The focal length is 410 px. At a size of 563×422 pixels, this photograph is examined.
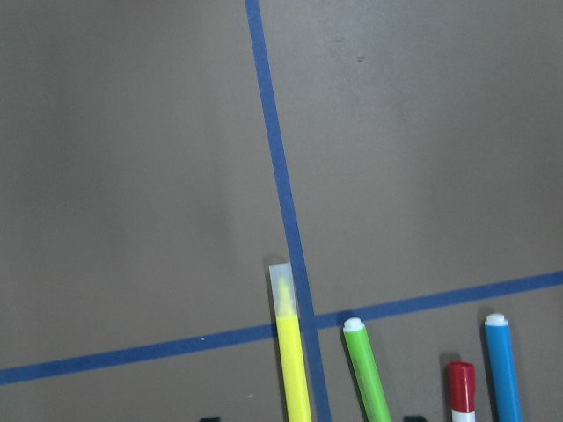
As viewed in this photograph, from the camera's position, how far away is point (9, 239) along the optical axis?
0.926 ft

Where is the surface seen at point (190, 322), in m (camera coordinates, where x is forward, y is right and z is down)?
(0.286, -0.064, 0.077)

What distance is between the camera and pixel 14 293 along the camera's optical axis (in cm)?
27.9

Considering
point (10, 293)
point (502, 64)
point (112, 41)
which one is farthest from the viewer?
point (502, 64)

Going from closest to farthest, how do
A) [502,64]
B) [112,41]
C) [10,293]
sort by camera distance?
[10,293] → [112,41] → [502,64]

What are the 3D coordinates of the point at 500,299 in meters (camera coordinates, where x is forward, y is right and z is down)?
(0.303, 0.163, 0.065)

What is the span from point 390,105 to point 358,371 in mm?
196

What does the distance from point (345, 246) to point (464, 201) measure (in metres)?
0.098

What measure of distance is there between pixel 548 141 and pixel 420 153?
0.340 feet

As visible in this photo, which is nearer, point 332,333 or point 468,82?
point 332,333

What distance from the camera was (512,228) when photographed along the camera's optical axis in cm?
30.8

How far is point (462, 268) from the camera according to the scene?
0.303 metres

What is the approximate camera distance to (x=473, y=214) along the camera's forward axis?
0.307 m

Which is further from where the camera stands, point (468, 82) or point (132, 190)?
point (468, 82)

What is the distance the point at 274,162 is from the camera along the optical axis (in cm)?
30.0

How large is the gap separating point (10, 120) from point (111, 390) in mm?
203

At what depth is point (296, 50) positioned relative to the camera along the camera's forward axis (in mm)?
309

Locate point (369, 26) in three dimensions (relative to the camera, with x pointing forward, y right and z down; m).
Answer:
(0.314, 0.068, -0.143)

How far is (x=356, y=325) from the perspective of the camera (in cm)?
28.2

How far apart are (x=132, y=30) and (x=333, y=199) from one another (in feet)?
0.637

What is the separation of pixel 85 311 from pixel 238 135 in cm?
16.3

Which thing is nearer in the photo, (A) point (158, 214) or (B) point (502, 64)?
(A) point (158, 214)

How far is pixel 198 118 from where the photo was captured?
29.9cm
